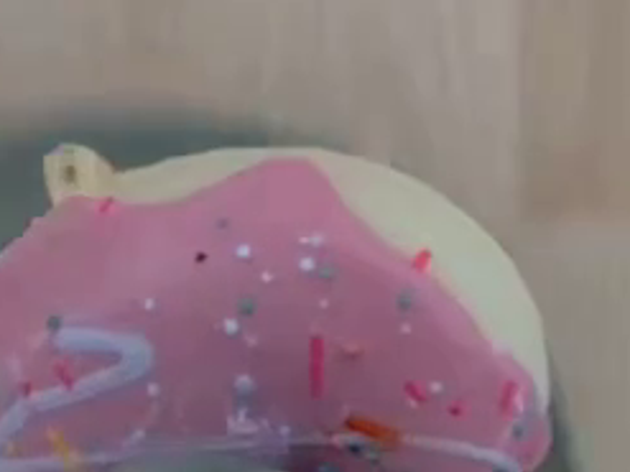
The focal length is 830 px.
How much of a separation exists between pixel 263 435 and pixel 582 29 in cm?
15.7

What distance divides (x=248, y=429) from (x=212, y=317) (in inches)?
0.43

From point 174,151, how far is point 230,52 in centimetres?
2.5

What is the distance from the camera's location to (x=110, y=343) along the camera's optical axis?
0.075 metres

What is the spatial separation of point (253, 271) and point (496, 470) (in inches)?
1.11

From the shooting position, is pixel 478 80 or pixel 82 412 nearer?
pixel 82 412

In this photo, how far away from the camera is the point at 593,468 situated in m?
0.207

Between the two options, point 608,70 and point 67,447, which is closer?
point 67,447

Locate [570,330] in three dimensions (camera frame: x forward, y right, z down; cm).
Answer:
(20.4, 6.3, 2.4)

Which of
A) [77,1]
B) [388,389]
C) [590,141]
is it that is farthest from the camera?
[590,141]

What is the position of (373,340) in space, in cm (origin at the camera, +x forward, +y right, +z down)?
(7.2, 0.5, 0.9)

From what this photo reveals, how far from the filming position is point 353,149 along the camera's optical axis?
0.632ft

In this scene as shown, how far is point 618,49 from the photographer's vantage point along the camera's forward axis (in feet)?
0.660

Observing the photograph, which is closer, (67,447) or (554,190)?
(67,447)

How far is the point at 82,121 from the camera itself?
181mm

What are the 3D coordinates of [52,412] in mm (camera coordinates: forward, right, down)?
(75, -24, 16)

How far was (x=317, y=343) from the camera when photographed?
0.073 m

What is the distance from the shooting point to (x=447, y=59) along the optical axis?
19.5 centimetres

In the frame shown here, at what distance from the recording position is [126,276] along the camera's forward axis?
0.075 meters

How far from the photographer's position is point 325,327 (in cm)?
7.2

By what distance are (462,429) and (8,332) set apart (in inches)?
1.69

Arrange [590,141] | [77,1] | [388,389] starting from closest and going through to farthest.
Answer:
[388,389], [77,1], [590,141]

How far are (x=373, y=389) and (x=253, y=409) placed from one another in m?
0.011
